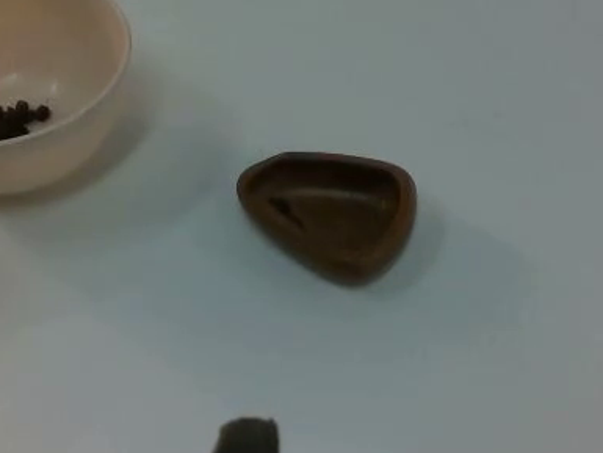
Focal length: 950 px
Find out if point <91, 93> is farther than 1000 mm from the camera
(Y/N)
N
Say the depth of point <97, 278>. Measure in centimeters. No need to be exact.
48 cm
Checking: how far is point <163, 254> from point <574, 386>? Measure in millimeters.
211 mm
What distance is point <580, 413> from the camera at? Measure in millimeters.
435 mm
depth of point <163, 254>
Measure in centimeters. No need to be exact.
49 cm
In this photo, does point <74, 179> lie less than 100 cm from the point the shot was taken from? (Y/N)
Y
